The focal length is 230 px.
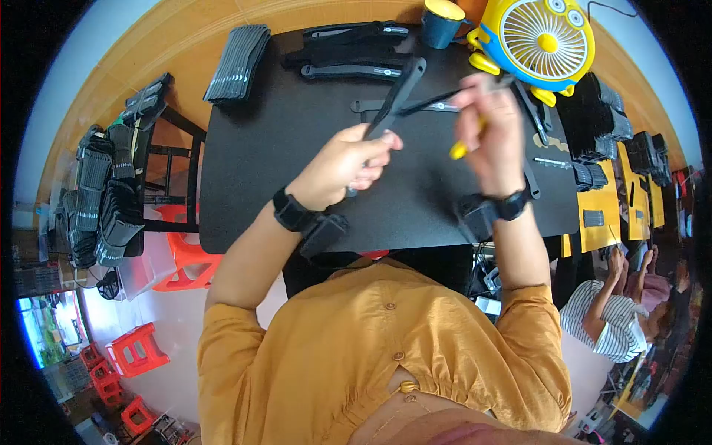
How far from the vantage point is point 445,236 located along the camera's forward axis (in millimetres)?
348

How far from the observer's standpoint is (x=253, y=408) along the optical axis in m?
0.144

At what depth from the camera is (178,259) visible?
659mm

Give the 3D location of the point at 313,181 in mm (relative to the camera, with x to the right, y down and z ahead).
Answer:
(-53, -53, 245)

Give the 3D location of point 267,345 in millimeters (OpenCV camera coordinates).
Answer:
(-106, 133, 219)

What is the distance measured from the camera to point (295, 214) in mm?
250

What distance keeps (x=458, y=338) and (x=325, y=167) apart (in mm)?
250

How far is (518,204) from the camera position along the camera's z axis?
0.230 m

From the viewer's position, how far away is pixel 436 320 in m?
0.246

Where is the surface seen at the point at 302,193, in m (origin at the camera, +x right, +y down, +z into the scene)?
(-0.066, -0.039, 0.247)

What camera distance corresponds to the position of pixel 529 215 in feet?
0.834

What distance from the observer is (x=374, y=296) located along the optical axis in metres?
0.299

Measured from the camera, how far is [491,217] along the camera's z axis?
0.259 metres

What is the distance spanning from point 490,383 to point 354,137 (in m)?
0.320
